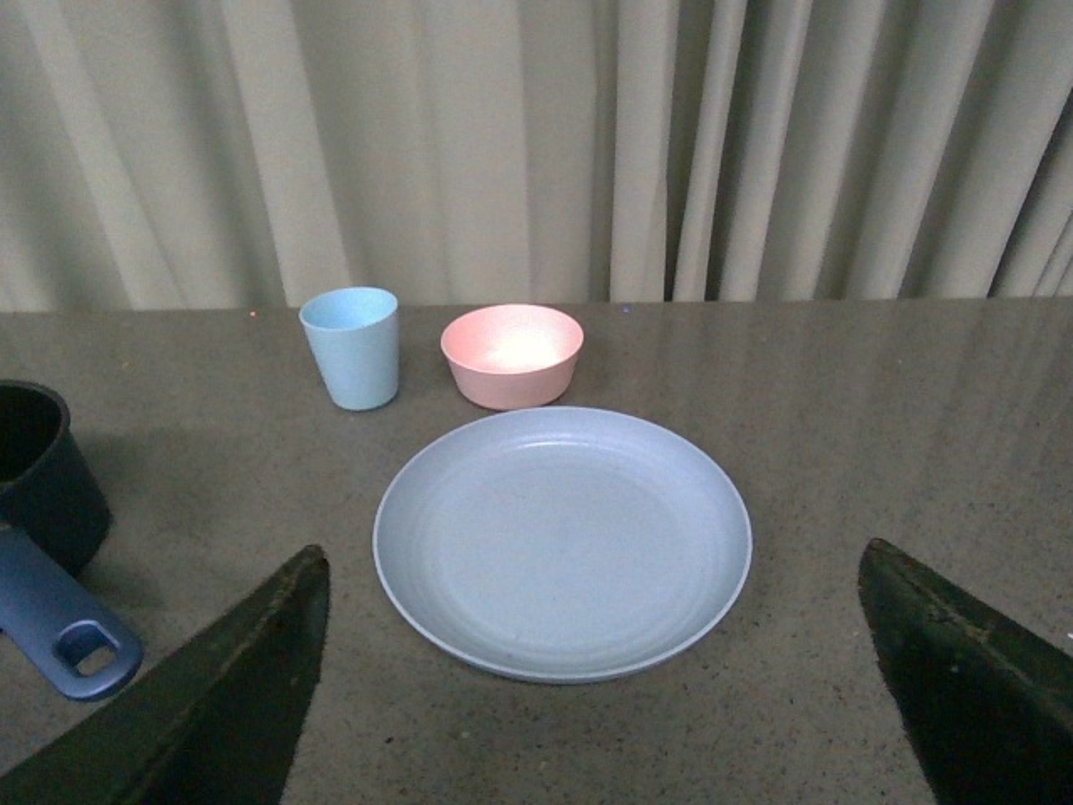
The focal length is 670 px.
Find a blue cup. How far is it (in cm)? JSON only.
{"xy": [362, 356], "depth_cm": 52.2}
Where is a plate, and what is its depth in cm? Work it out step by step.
Location: (560, 545)
Edges: (374, 545), (750, 545)
Size in the image = 750 - 374 = 376 px
Real size ≈ 21.8 cm
Depth = focal length * real size / size in the image = 670 * 21.8 / 376 = 38.8 cm
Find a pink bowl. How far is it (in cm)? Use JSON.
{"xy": [512, 353], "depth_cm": 61.1}
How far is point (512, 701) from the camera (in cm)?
33.4
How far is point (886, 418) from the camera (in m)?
0.538
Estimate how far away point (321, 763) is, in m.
0.309
